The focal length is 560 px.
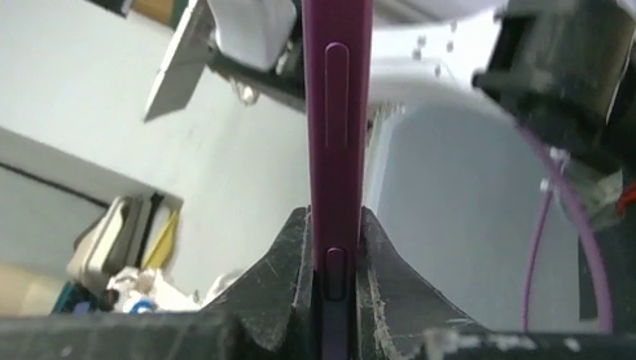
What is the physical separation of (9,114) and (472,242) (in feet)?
7.970

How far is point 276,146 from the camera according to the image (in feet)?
9.598

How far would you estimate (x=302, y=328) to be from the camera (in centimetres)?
7.3

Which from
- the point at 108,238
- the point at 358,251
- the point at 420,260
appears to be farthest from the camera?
the point at 108,238

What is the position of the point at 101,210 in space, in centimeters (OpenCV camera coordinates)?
(-101.7, 14.1, 270.2)

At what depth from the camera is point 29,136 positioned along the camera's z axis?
2.451 metres

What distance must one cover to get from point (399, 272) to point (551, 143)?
289 mm

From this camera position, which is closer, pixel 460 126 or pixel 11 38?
pixel 460 126

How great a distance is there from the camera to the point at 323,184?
0.285 ft

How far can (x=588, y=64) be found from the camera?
306mm

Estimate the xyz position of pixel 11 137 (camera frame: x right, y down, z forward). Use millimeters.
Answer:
(-1323, -184, 2464)

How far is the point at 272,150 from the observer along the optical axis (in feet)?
9.534

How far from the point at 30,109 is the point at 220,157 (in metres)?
0.861

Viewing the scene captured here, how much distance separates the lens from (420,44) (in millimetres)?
403

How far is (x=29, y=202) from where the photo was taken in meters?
2.584

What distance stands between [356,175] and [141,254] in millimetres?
2501

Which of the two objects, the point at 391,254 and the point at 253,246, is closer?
the point at 391,254

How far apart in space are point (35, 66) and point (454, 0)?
2404 millimetres

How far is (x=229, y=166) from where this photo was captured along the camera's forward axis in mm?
2781

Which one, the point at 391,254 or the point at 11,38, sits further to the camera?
the point at 11,38

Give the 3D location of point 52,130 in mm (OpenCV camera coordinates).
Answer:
(-1164, -221, 2501)

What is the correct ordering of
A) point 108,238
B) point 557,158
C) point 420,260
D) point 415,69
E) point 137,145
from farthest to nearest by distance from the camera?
point 137,145, point 108,238, point 420,260, point 557,158, point 415,69

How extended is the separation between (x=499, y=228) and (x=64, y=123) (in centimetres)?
241.3
